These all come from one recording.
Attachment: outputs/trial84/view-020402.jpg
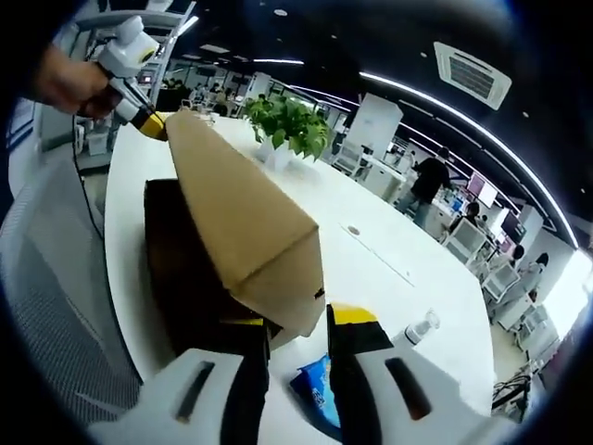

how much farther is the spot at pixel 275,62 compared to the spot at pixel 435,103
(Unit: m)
About 1.91 m.

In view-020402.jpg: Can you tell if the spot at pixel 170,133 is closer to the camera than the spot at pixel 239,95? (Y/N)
Y.

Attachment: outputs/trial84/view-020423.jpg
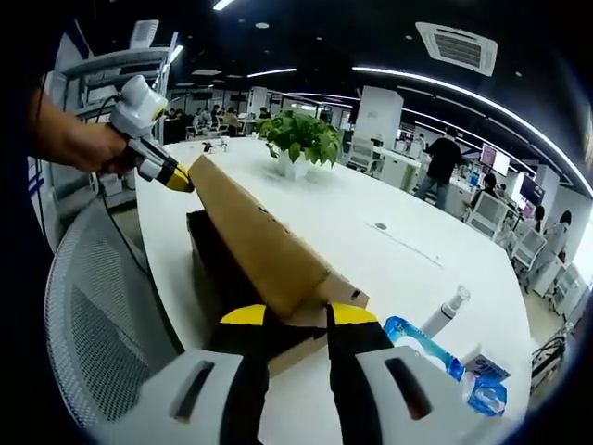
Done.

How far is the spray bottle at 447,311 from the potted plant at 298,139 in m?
About 0.72 m.

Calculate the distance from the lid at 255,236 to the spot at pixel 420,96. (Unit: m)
About 6.10 m.

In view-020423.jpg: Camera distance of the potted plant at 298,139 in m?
About 0.72 m.

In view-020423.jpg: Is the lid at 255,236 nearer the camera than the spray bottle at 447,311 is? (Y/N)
Y.

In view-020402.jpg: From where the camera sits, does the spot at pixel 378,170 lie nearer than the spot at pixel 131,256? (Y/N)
N.

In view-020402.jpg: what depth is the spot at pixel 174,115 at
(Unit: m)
About 0.21 m.

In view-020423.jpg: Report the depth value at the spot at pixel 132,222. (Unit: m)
About 1.40 m.

